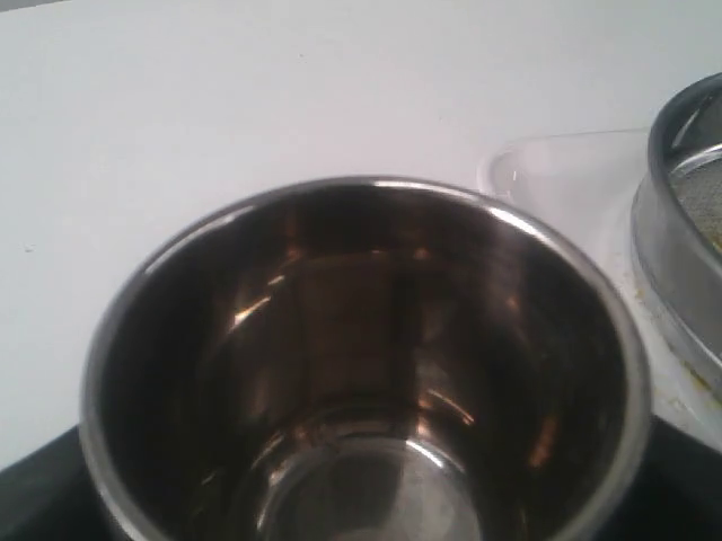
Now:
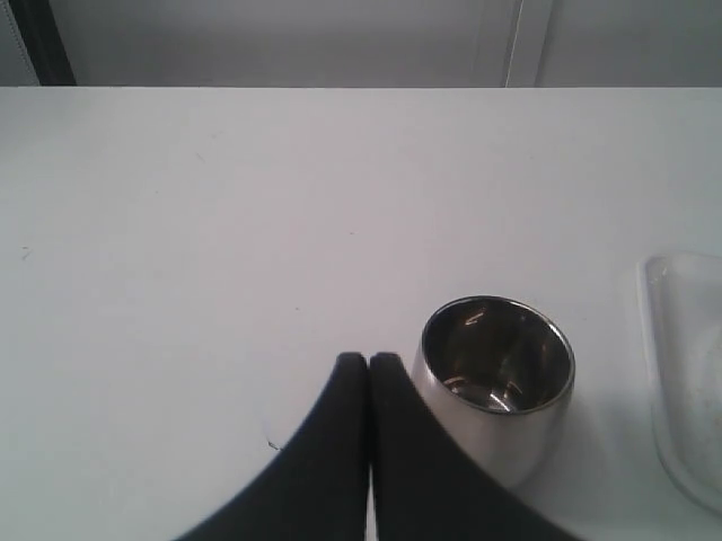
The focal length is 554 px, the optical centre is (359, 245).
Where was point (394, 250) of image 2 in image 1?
[112, 257]
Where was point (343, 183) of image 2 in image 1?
[15, 160]
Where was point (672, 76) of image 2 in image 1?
out of view
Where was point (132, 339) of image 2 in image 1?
out of view
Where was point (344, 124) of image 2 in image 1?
[15, 66]
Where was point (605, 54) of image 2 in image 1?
out of view
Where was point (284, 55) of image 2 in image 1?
out of view
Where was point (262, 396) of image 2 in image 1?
out of view
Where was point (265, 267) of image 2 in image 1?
out of view
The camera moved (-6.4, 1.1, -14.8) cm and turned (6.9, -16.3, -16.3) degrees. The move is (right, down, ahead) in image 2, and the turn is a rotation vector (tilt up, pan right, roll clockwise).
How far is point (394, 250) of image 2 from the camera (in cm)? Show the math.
Same point in image 1: (112, 257)
Lens distortion: small
Corrected for the turn = (112, 257) rotated by (-6.9, 16.3, 16.3) degrees = (278, 277)
Shift in x = 278 − 394 = -116 px
Pixels from centre = 278 − 359 = -81 px
Depth = (focal length × move right − pixels from centre × move ahead) / shift = (554 × (-6.4) − (-81) × (-14.8)) / (-116) = (-3545.6 − 1198.8) / (-116) = -4744.4 / (-116) = 40.9 cm
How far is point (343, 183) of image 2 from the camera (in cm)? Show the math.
Same point in image 1: (15, 160)
Lens distortion: small
Corrected for the turn = (15, 160) rotated by (-6.9, 16.3, 16.3) degrees = (230, 172)
Shift in x = 230 − 343 = -113 px
Pixels from centre = 230 − 359 = -129 px
Depth = (focal length × move right − pixels from centre × move ahead) / shift = (554 × (-6.4) − (-129) × (-14.8)) / (-113) = (-3545.6 − 1909.2) / (-113) = -5454.8 / (-113) = 48.3 cm
